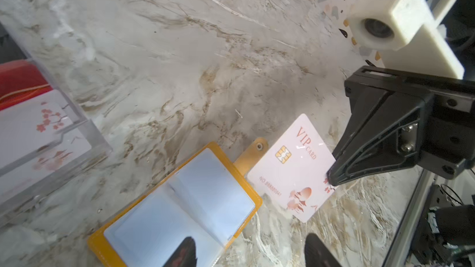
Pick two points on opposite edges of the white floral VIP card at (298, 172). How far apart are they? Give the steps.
Real size ≈ 5.5 cm
Edges: (273, 201), (325, 144)
Apparent size = √((325 − 273)² + (201 − 144)²) = 77 px
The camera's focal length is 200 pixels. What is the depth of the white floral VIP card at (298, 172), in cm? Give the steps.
Depth = focal length × real size ÷ apparent size = 200 × 5.5 ÷ 77 = 14.3 cm
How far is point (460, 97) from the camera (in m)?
0.131
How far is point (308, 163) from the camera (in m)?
0.145
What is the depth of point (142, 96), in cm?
26.0
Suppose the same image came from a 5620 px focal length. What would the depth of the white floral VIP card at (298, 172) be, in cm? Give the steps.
Depth = focal length × real size ÷ apparent size = 5620 × 5.5 ÷ 77 = 401.4 cm
